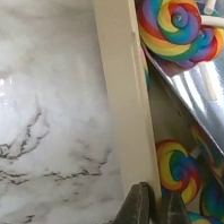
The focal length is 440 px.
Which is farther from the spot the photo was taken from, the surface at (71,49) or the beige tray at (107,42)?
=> surface at (71,49)
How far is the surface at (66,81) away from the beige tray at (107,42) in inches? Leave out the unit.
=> 1.7
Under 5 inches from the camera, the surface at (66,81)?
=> nope
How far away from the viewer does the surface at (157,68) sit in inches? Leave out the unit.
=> 5.7
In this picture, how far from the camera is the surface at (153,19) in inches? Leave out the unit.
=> 5.5
